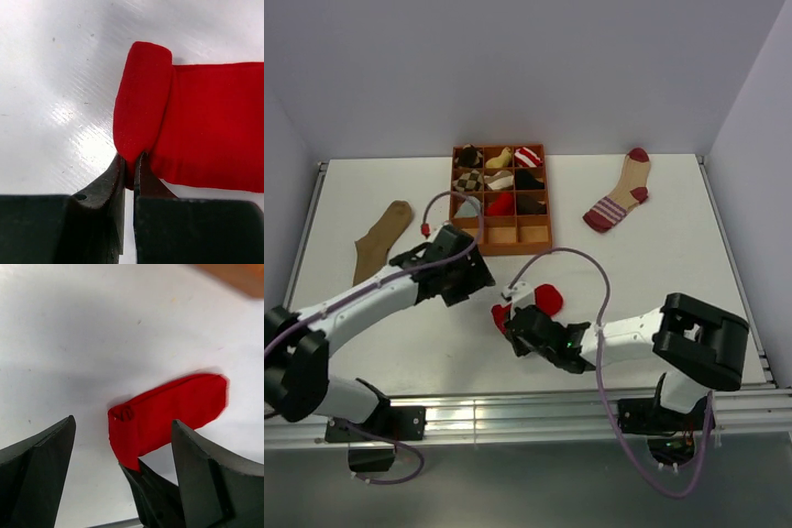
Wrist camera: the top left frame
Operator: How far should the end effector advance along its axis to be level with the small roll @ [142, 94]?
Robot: Approx. 2.1 cm.
